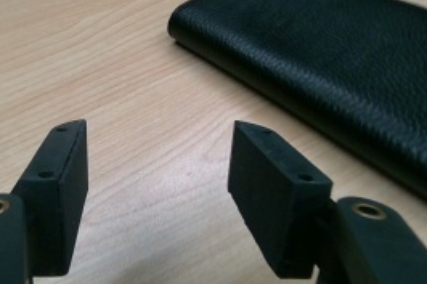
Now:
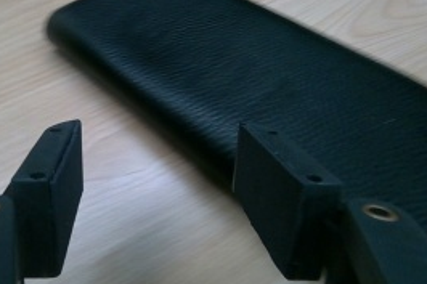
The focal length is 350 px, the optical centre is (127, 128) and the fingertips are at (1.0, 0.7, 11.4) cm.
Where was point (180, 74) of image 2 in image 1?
[315, 58]
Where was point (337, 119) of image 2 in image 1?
out of view
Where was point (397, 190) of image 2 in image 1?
out of view
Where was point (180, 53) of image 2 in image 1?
[311, 39]
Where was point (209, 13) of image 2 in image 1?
[330, 2]
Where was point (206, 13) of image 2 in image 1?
[327, 2]
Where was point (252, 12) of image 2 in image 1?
out of view
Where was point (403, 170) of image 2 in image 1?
out of view
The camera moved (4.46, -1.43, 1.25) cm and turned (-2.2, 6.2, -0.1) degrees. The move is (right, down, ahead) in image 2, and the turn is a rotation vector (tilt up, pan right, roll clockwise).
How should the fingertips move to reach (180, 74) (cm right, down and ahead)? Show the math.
In image 1: (315, 58)
Lens distortion: small
Corrected for the turn = (315, 58) rotated by (2.2, -6.2, 0.1) degrees = (270, 48)
Disparity in x = 270 - 180 = 90 px
Pixels from centre = 270 - 127 = 143 px
Depth = (focal length × move right - pixels from centre × move ahead) / disparity = (350 × 4.46 - 143 × 1.25) / 90 = (1561 - 178.75) / 90 = 1382.25 / 90 = 15.4 cm
Right of the camera = (x - centre x) × depth / focal length = (180 - 127) × 15.4 / 350 = 2.3 cm
Down from the camera = (y - centre y) × depth / focal length = (74 - 128) × 15.4 / 350 = -2.4 cm
From the fingertips = (right, down, depth) - fingertips = (2.3, -2.4, 15.4) - (1.0, 0.7, 11.4) = (1.3, -3.1, 4.0) cm
Between the fingers? no
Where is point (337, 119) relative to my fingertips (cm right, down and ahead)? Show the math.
In image 1: out of view, so can't triangulate
Depth ≈ 13.7 cm
Right of the camera = (x - centre x) × depth / focal length = (337 - 127) × 13.7 / 350 = 8.2 cm
Down from the camera = (y - centre y) × depth / focal length = (119 - 128) × 13.7 / 350 = -0.4 cm
From the fingertips = (right, down, depth) - fingertips = (8.2, -0.4, 13.7) - (1.0, 0.7, 11.4) = (7.2, -1.1, 2.3) cm
Between the fingers? no
